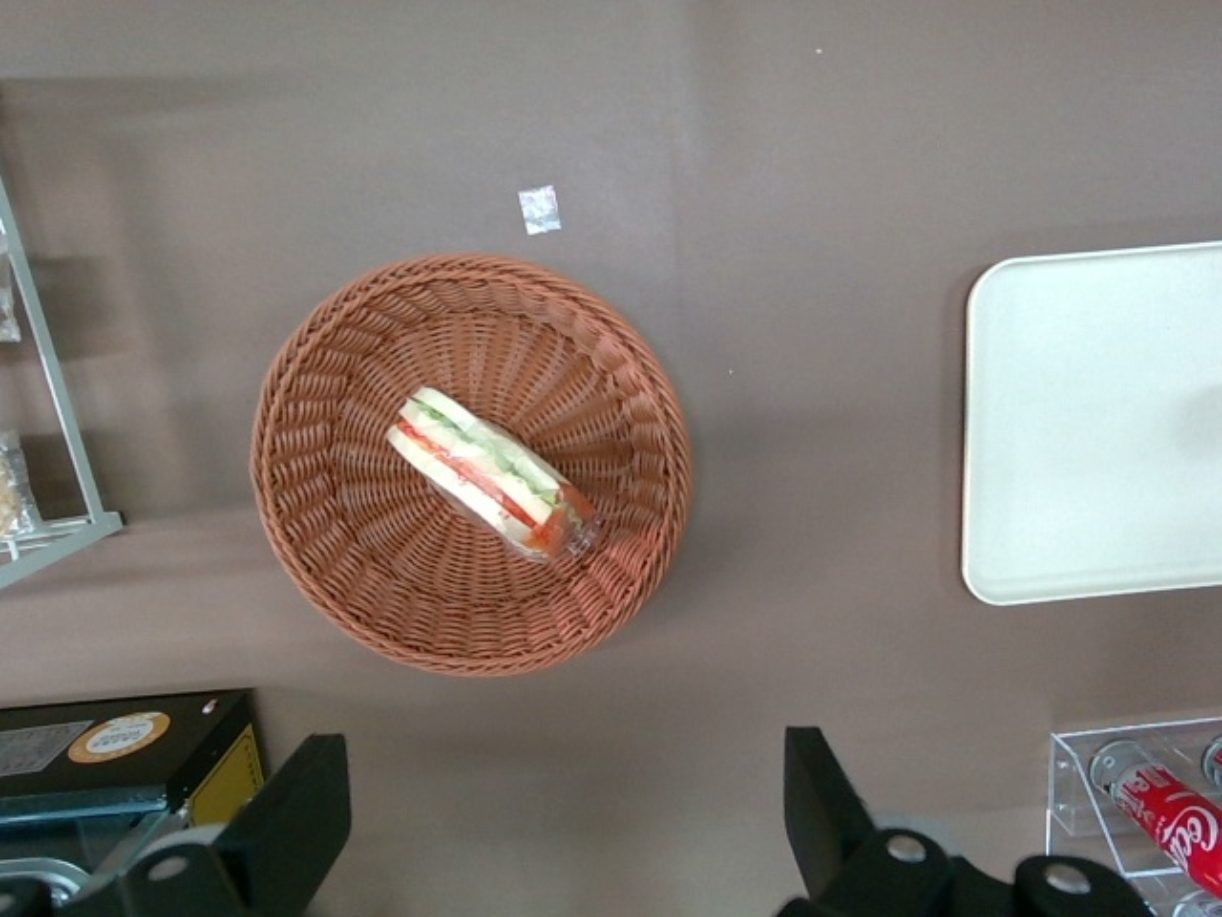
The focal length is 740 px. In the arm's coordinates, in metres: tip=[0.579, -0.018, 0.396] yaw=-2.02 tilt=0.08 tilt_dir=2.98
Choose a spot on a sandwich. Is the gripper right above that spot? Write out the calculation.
Sandwich: at (493, 472)
Going straight down, the gripper lands at: (585, 416)
Offset right in the picture ~ -0.055 m
Offset up in the picture ~ -0.019 m
Picture right, in the arm's axes = (cos(yaw), sin(yaw)) = (cos(-2.02), sin(-2.02)) = (-0.434, -0.901)
Picture up, in the arm's axes = (-sin(yaw), cos(yaw)) = (0.901, -0.434)
Move = offset right * picture right + offset up * picture up = -0.055 * (-0.434, -0.901) + (-0.019) * (0.901, -0.434) = (0.007, 0.058) m
Target = tip + move = (0.579, -0.018) + (0.007, 0.058) = (0.586, 0.040) m
Length of the move = sqrt(0.007**2 + 0.058**2) = 0.058 m
Lined up (within 0.02 m)? 0.058 >= 0.02, so no
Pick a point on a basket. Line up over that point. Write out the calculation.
Basket: at (344, 554)
Going straight down, the gripper lands at: (585, 416)
Offset right in the picture ~ -0.178 m
Offset up in the picture ~ -0.098 m
Picture right, in the arm's axes = (cos(yaw), sin(yaw)) = (cos(-2.02), sin(-2.02)) = (-0.434, -0.901)
Picture up, in the arm's axes = (-sin(yaw), cos(yaw)) = (0.901, -0.434)
Move = offset right * picture right + offset up * picture up = -0.178 * (-0.434, -0.901) + (-0.098) * (0.901, -0.434) = (-0.011, 0.203) m
Target = tip + move = (0.579, -0.018) + (-0.011, 0.203) = (0.568, 0.185) m
Length of the move = sqrt((-0.011)**2 + 0.203**2) = 0.203 m
Already lined up (within 0.02 m)? 0.203 >= 0.02, so no
